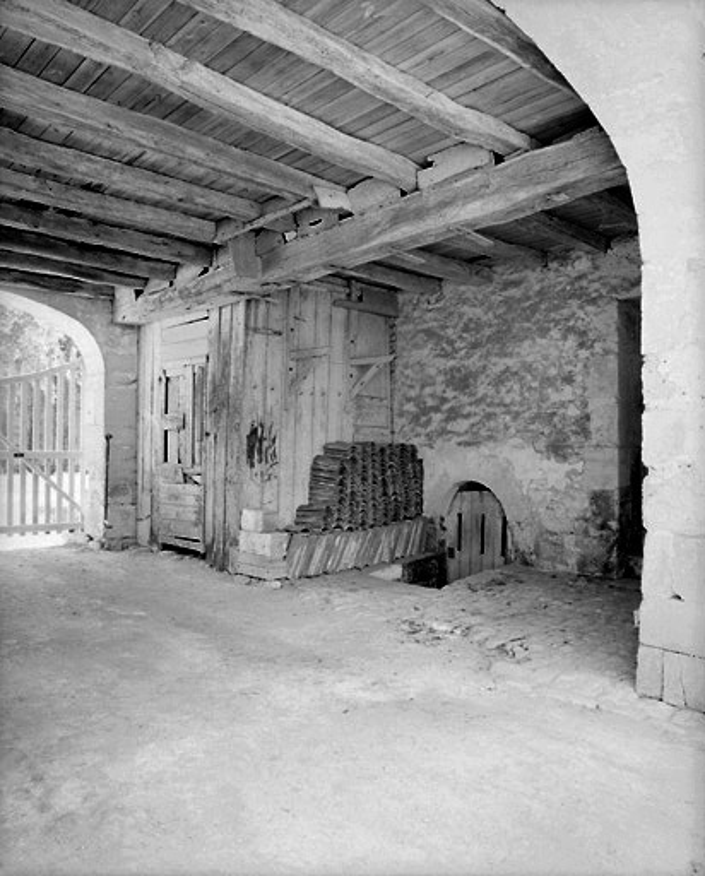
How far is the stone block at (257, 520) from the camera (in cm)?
587.5
